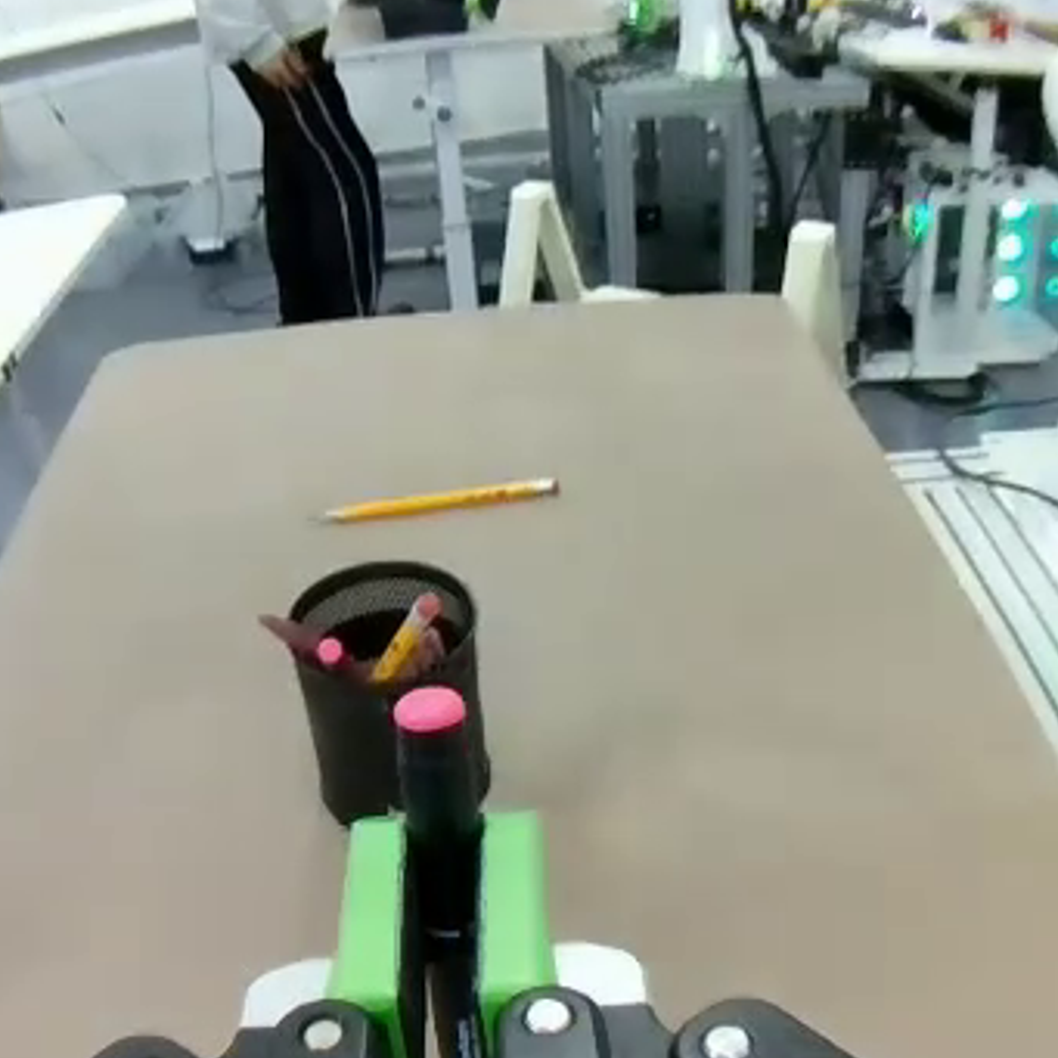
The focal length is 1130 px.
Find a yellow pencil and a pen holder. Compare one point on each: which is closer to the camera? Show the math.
Yellow pencil: pixel (544, 485), depth ≈ 72.3 cm
Pen holder: pixel (336, 712), depth ≈ 46.4 cm
Depths: 46.4 < 72.3
Answer: pen holder
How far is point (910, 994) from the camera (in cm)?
41.6
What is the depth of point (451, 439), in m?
0.79
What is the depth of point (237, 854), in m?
0.51
